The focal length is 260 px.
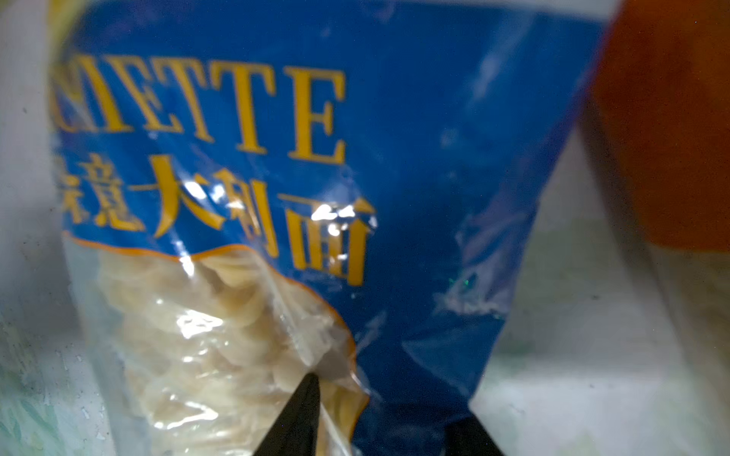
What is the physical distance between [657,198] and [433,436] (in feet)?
0.307

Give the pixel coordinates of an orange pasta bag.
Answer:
(671, 118)

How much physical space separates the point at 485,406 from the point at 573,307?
54 mm

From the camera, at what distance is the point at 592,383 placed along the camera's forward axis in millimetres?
94

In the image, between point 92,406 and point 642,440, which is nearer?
point 642,440

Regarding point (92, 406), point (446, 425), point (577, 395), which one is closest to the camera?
point (446, 425)

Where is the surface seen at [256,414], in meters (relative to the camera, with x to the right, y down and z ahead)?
(-0.048, 0.070, 0.108)

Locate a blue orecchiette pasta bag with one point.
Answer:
[395, 118]

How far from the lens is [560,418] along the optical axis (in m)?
0.101

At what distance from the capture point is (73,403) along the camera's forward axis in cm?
23.7

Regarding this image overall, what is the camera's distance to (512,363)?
10.2 cm

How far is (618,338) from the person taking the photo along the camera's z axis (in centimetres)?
8.7

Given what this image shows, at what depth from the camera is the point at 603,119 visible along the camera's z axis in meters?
0.075

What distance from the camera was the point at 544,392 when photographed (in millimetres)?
100

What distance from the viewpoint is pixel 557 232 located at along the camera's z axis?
0.086 m

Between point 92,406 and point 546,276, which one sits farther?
point 92,406

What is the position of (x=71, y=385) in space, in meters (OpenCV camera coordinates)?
(-0.271, 0.126, 0.232)
